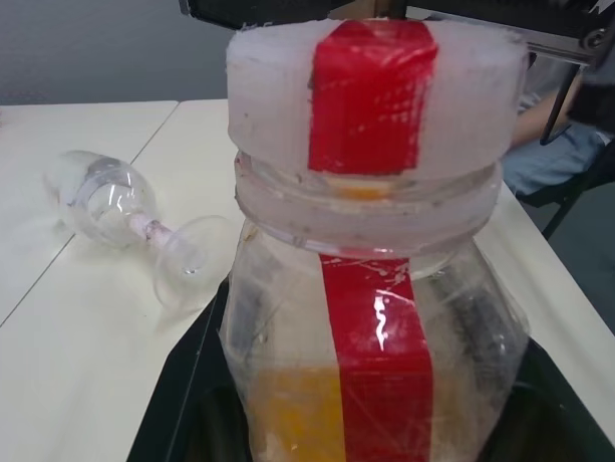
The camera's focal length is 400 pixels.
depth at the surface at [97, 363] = 9.5 inches
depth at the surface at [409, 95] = 2.4 inches
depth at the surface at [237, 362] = 2.5 inches
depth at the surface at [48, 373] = 9.4 inches
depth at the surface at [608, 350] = 9.4 inches
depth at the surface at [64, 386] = 9.1 inches
